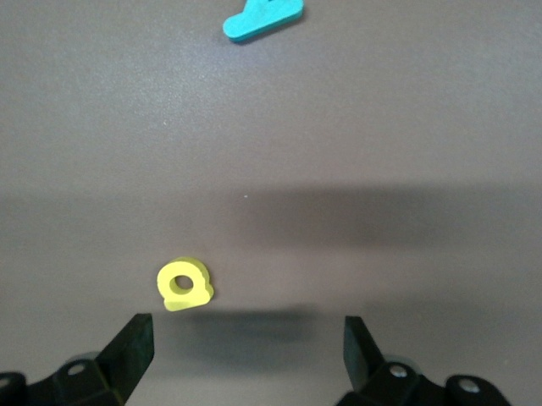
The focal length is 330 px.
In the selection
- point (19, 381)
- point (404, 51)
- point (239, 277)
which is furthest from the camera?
point (239, 277)

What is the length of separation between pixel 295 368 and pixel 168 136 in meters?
0.137

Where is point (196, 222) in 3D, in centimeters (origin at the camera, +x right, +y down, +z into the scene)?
(-3.8, 0.9, 16.4)

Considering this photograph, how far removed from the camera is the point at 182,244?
0.166 meters

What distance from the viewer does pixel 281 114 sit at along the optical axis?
153 mm

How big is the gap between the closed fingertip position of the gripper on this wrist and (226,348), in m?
0.025

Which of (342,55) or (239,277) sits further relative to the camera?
(239,277)

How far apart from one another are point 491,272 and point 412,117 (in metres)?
0.087

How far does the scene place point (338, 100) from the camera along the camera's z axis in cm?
15.1

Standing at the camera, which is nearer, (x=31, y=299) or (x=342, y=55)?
(x=342, y=55)

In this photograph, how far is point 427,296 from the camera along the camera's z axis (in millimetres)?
165

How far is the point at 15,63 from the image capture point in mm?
154

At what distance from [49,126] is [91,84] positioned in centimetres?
3.0

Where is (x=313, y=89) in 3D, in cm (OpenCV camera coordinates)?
(1.9, -5.3, 15.0)

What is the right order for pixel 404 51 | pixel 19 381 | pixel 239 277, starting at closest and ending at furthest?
1. pixel 19 381
2. pixel 404 51
3. pixel 239 277

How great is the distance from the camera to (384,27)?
14.5 cm

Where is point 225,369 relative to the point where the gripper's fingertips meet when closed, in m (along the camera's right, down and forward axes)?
(-0.015, 0.030, 0.013)

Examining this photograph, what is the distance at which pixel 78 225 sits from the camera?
0.546ft

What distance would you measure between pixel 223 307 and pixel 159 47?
5.14 inches

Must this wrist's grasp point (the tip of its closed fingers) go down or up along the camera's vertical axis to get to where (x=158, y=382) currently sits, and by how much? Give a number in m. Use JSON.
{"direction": "down", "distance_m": 0.040}

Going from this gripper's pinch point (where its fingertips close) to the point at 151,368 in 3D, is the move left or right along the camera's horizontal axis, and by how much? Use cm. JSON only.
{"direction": "left", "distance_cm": 5.6}

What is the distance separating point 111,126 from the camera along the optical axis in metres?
0.157

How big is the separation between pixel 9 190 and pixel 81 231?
0.041 m

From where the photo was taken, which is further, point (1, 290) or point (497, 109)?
point (1, 290)

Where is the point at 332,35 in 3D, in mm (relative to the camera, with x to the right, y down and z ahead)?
(27, -76, 146)

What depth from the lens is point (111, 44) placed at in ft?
0.494
